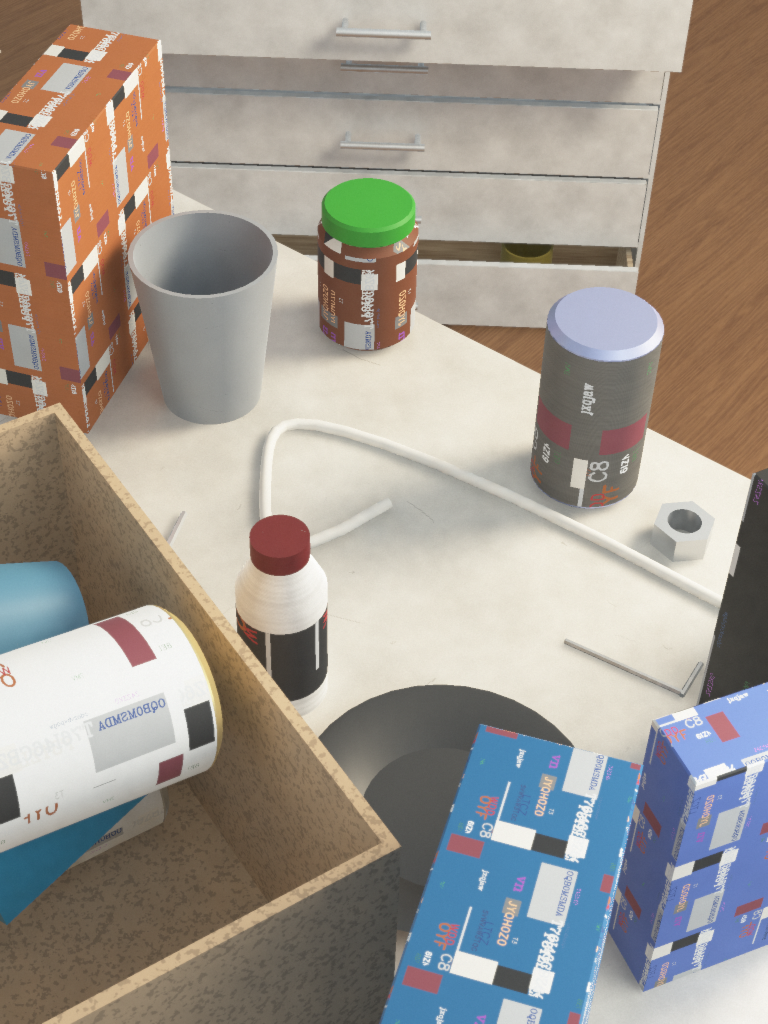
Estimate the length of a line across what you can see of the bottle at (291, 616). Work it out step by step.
Physical size ~ 4.6 cm
Edges: (236, 616), (327, 616)
Size in the image = 327 - 236 = 91 px
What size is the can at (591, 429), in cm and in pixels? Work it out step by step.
Physical size ~ 13.2 cm
Edges: (582, 507), (610, 288)
Size in the image = sqrt((610 - 582)**2 + (507 - 288)**2) = 221 px
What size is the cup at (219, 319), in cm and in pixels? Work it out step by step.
Physical size ~ 13.0 cm
Edges: (192, 211), (244, 415)
Size in the image = sqrt((244 - 192)**2 + (415 - 211)**2) = 211 px
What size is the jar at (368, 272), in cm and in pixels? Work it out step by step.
Physical size ~ 11.1 cm
Edges: (368, 178), (368, 350)
Size in the image = 350 - 178 = 172 px
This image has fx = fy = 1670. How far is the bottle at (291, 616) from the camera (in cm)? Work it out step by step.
Distance from the camera = focal length * physical size / size in the image = 1670 * 4.6 / 91 = 84.4 cm
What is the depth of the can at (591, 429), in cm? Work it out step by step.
Distance from the camera = focal length * physical size / size in the image = 1670 * 13.2 / 221 = 99.7 cm
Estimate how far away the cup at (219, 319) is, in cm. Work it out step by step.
Distance from the camera = focal length * physical size / size in the image = 1670 * 13.0 / 211 = 102.9 cm
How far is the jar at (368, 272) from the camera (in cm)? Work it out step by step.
Distance from the camera = focal length * physical size / size in the image = 1670 * 11.1 / 172 = 107.8 cm
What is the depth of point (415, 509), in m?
1.004
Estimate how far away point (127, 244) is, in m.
1.038
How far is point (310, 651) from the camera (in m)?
0.858
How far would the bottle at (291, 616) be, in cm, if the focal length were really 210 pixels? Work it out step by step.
Distance from the camera = focal length * physical size / size in the image = 210 * 4.6 / 91 = 10.6 cm
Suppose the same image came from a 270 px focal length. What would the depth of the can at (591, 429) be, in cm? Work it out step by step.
Distance from the camera = focal length * physical size / size in the image = 270 * 13.2 / 221 = 16.1 cm
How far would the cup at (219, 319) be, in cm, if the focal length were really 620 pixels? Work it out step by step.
Distance from the camera = focal length * physical size / size in the image = 620 * 13.0 / 211 = 38.2 cm
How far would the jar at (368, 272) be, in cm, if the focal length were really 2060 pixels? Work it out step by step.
Distance from the camera = focal length * physical size / size in the image = 2060 * 11.1 / 172 = 132.9 cm
